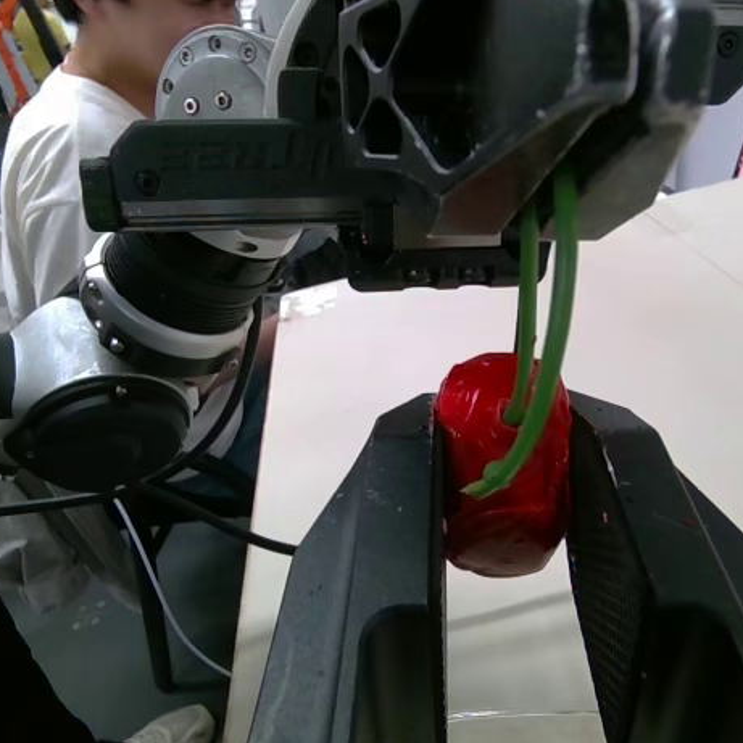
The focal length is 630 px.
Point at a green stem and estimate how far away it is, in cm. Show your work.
Position in the image: (531, 231)
Opposite edges: (514, 426), (535, 211)
Size in the image = √((535 - 514)² + (426 - 211)²) = 216 px
Real size ≈ 2.6 cm
Depth = focal length × real size / size in the image = 630 × 2.6 / 216 = 7.6 cm
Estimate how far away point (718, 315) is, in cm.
46.9
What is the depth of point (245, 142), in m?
0.113
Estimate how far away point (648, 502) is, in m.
0.066
